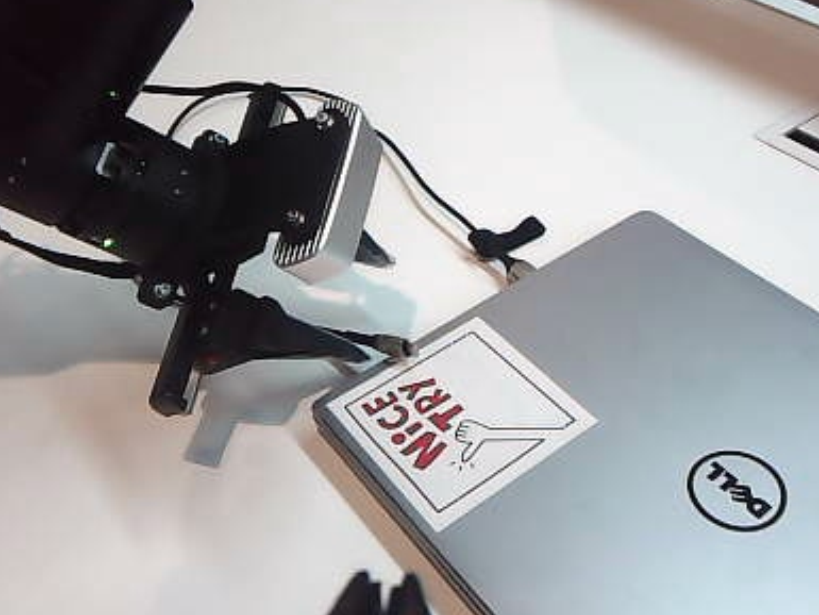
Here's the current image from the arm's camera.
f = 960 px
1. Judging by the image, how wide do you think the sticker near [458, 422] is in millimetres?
88 millimeters
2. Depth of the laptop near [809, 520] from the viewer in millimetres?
394 millimeters
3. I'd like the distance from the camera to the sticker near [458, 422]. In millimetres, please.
442 millimeters
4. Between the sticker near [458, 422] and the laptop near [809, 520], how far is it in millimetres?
154 millimeters
